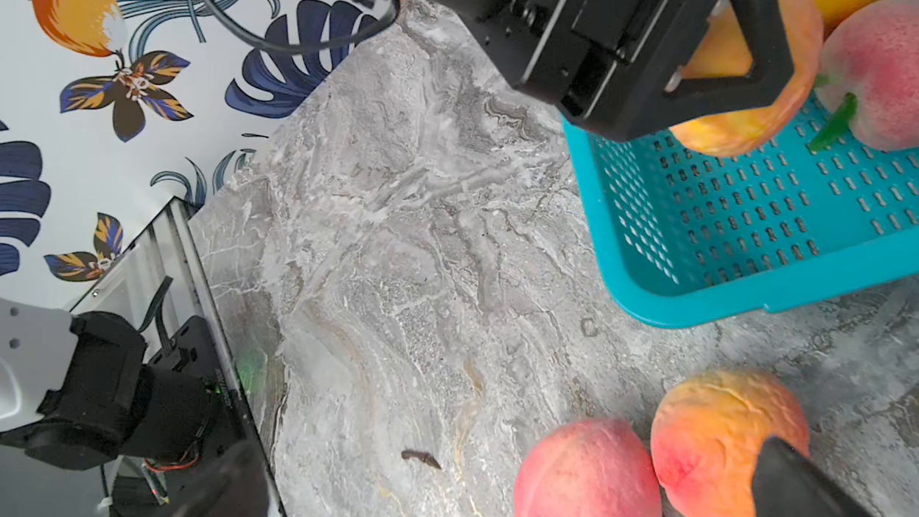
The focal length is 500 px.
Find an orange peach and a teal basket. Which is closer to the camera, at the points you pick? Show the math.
Orange peach: at (721, 413), depth ~ 22.4 cm
Teal basket: at (765, 254), depth ~ 31.0 cm
Compare the depths: 22.4 < 31.0
Answer: orange peach
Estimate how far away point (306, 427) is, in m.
0.40
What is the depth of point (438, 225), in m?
0.44
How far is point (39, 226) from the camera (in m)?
0.56
